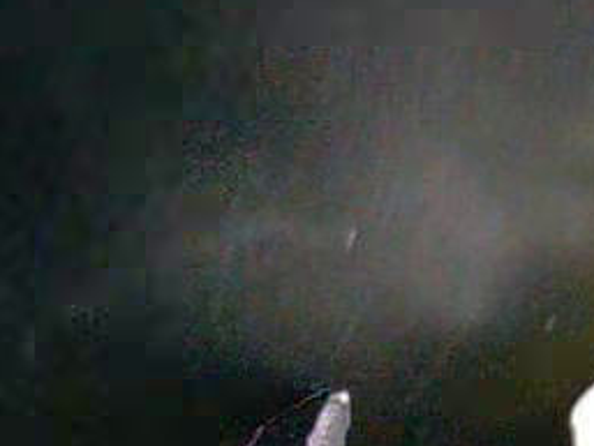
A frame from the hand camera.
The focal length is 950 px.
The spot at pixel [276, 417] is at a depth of 11 cm.
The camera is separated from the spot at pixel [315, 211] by 10 cm.
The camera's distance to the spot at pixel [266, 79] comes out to 9 cm.
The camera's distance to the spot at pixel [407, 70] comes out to 10 cm.
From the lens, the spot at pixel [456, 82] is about 11 cm away.
